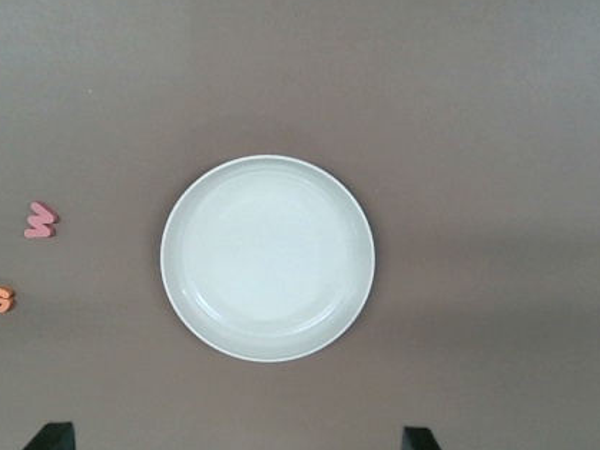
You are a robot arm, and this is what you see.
Question: Give me the range from the camera to the empty beige plate @ (269, 258). Use a full sentence.
Answer: Relative to the camera, the empty beige plate @ (269, 258) sits at a depth of 53.2cm.

Question: How far does the spot at (261, 162) lie from the point of view of this shot? Use a full sentence.
Answer: From the lens, the spot at (261, 162) is about 49.9cm away.

Question: How far into the scene is the spot at (98, 383), counting from the camera? Use a full sentence.
Answer: The estimated depth of the spot at (98, 383) from the camera is 56.0cm.

Question: Can you estimate how far the spot at (100, 75) is from the empty beige plate @ (269, 258)? Use a full sentence.
Answer: A string stretched from the empty beige plate @ (269, 258) to the spot at (100, 75) would measure 22.9cm.

Question: I'd like the distance from the camera to the spot at (100, 75). Use a full sentence.
Answer: Along the camera's viewing axis, the spot at (100, 75) is 49.7cm out.

Question: Depth to the spot at (125, 116), please. Use a full sentence.
Answer: The image puts the spot at (125, 116) at a depth of 50.5cm.

